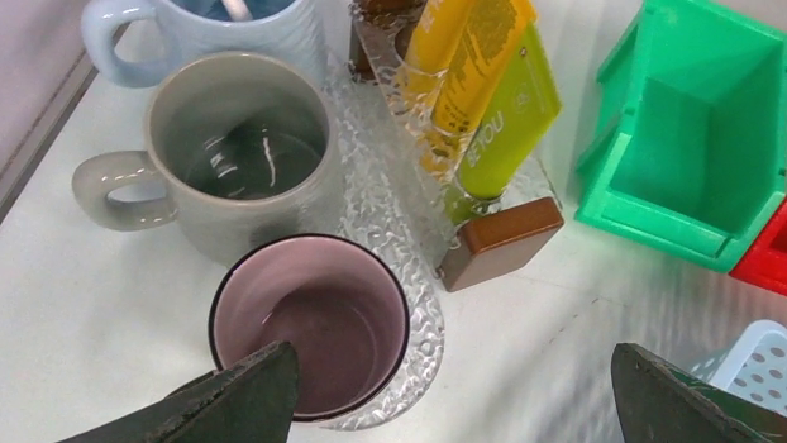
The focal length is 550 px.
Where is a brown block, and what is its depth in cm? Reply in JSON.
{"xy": [505, 242], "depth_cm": 29.7}
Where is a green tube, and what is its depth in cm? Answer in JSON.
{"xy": [511, 112], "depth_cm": 25.7}
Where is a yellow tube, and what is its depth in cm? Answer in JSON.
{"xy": [463, 61], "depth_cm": 28.7}
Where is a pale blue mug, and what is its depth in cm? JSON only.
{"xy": [235, 28], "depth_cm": 28.6}
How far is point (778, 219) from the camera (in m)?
0.361
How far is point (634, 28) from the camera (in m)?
0.380
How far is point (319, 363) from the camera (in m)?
0.325
